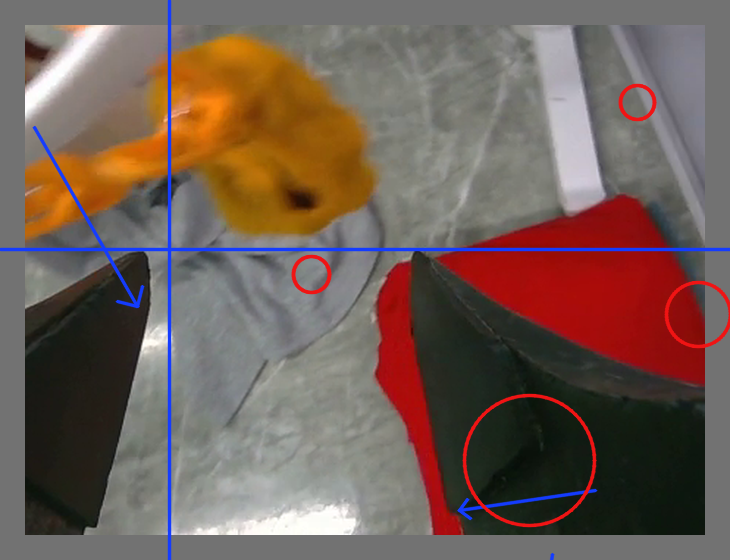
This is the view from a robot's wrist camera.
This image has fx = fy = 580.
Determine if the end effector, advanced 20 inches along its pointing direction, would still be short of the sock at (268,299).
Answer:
nope
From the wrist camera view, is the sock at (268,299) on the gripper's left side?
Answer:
yep
